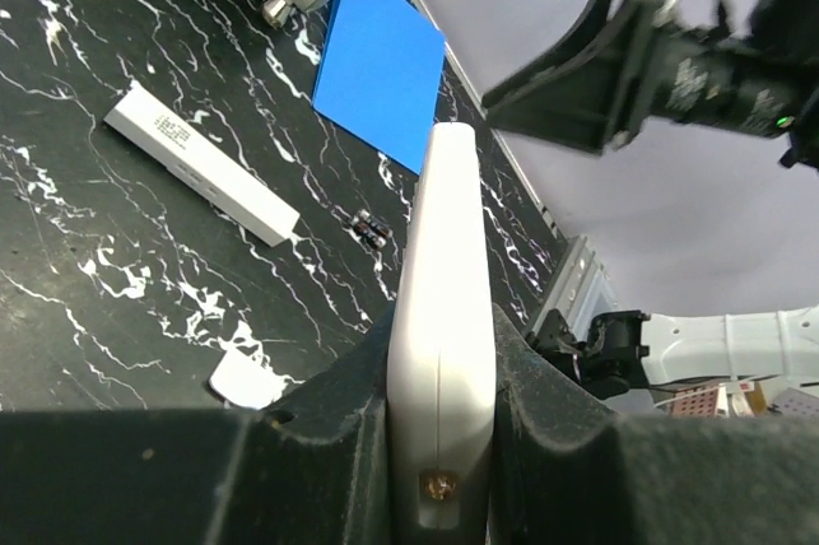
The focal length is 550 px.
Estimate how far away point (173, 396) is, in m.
0.366
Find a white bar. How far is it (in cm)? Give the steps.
Location: (143, 119)
Edge pixels: (190, 185), (218, 151)
Span in pixels = √((218 - 190)² + (185 - 151)²) = 44 px
True span ≈ 3.3 cm
Depth = focal length × true span / span in pixels = 550 × 3.3 / 44 = 41.2 cm
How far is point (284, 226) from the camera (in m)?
0.445
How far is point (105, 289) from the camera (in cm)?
35.4
